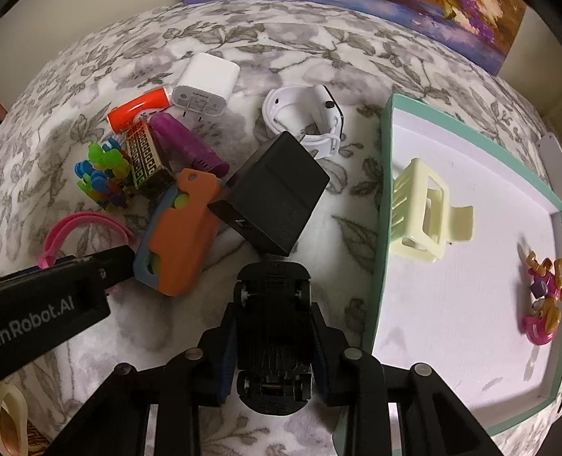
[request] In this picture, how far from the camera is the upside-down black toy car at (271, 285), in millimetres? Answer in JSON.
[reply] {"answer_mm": 102}
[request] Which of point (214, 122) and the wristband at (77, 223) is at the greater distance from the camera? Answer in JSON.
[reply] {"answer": "point (214, 122)"}
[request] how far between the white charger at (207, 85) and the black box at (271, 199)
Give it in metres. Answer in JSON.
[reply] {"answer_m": 0.104}
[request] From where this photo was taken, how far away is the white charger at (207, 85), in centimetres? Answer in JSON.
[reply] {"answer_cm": 13.8}
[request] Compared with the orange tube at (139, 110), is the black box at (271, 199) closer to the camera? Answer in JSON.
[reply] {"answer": true}
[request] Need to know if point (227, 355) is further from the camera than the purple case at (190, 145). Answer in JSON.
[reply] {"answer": false}
